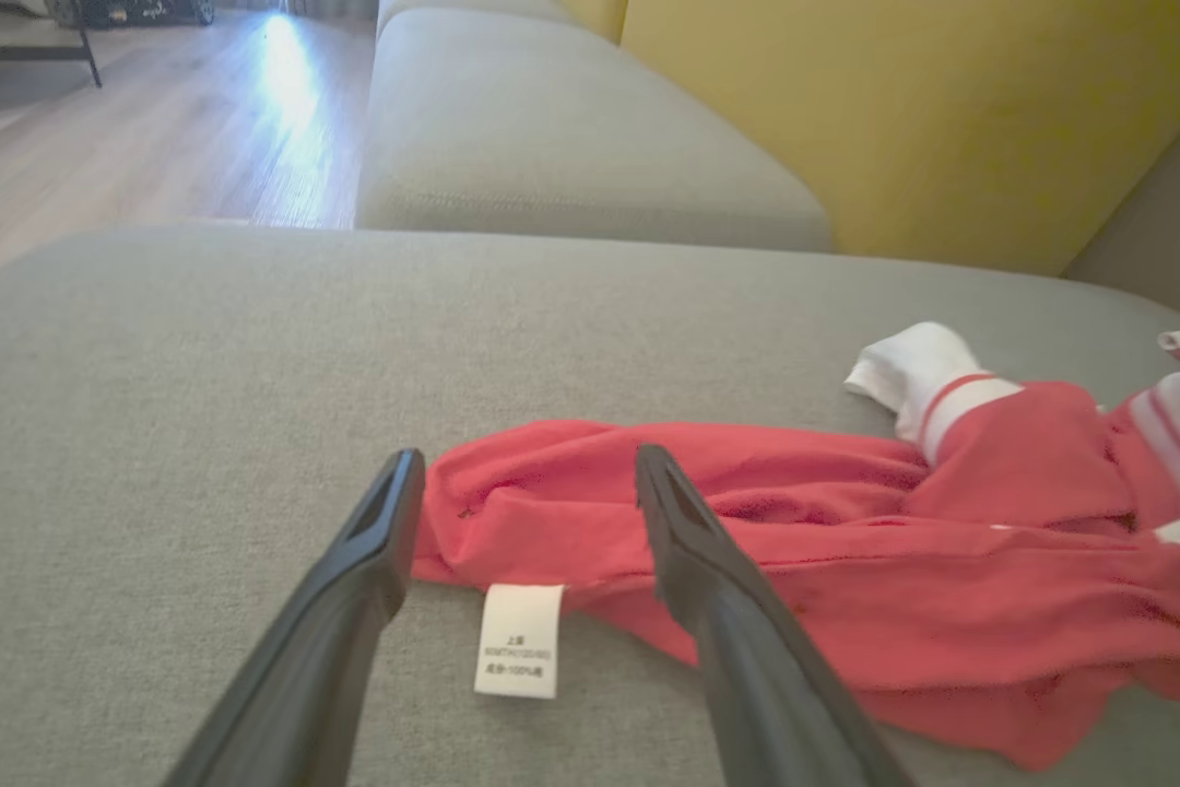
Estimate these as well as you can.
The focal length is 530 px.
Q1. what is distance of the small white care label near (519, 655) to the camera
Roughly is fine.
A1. 15 cm

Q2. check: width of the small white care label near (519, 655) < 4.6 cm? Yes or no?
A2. yes

